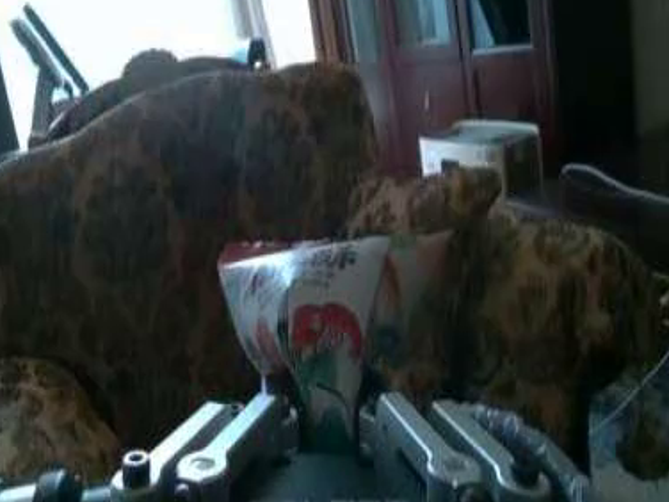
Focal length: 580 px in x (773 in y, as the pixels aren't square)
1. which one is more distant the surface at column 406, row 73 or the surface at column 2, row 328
surface at column 406, row 73
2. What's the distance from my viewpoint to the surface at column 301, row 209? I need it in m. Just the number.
1.36
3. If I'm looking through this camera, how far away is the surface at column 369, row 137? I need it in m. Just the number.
1.45
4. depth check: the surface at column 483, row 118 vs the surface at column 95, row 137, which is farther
surface at column 483, row 118
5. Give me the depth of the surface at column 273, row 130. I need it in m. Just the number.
1.35
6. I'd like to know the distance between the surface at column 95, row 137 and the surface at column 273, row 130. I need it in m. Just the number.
0.40
